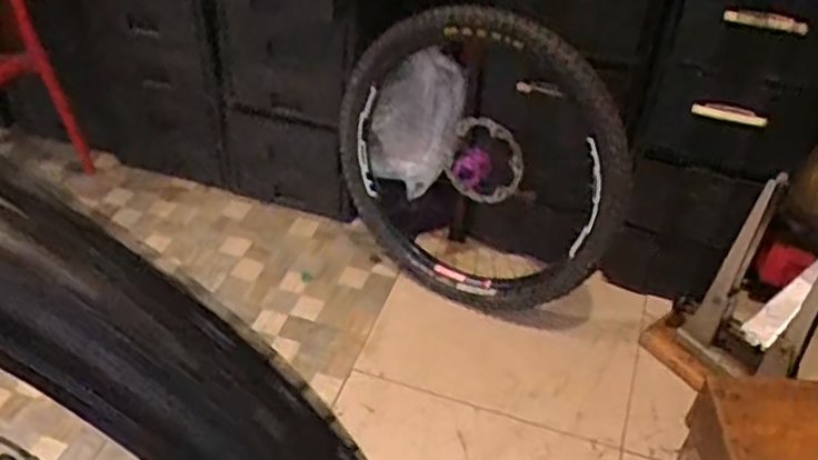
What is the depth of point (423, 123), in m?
1.77
